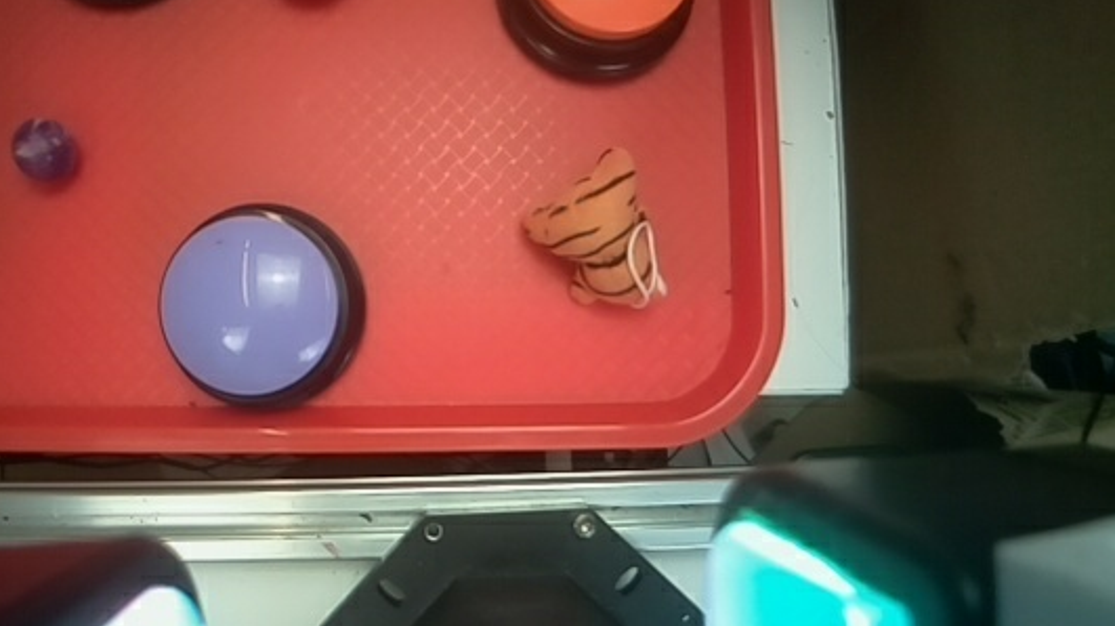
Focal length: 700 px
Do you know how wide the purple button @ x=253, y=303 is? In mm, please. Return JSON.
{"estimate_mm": 75}

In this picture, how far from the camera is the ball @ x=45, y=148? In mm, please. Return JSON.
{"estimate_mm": 274}

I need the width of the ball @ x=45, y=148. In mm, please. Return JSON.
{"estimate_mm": 27}

